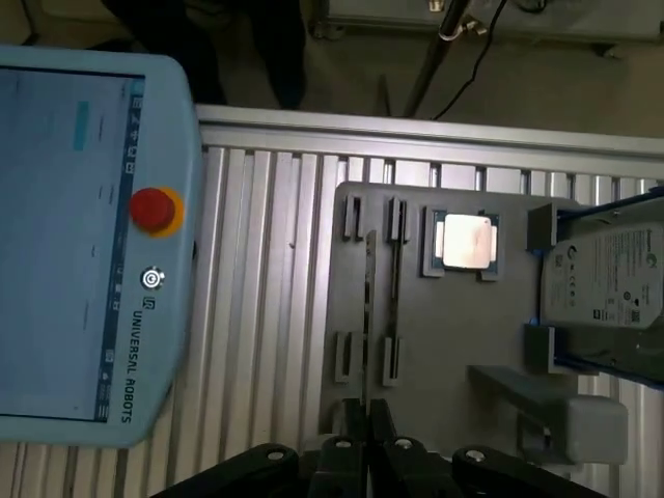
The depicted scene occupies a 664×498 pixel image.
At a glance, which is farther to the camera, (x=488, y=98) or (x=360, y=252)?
(x=488, y=98)

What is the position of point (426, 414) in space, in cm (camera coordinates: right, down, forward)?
(7.6, 12.9, 32.5)

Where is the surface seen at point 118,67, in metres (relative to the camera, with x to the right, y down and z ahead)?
(-0.163, -0.143, 0.310)

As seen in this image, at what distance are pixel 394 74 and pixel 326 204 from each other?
40.98 inches

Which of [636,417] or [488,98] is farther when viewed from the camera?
[488,98]

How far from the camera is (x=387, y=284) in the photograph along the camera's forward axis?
1.091 ft

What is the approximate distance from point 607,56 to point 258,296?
4.763 feet

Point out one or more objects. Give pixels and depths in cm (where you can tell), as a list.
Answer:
- gpu (367, 301)
- teach pendant (93, 239): 30.3 cm
- square silver CPU chip (464, 244): 32.2 cm

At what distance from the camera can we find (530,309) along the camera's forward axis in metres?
0.331

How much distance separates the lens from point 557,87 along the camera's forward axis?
4.067 ft

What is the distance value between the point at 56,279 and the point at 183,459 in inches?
6.73

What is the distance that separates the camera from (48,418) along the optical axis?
0.948 ft

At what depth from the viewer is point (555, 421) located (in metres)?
0.200

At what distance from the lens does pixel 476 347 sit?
0.329 meters

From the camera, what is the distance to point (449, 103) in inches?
48.13

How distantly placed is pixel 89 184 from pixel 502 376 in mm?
337

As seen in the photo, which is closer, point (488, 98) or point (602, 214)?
point (602, 214)

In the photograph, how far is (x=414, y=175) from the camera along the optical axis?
0.349m
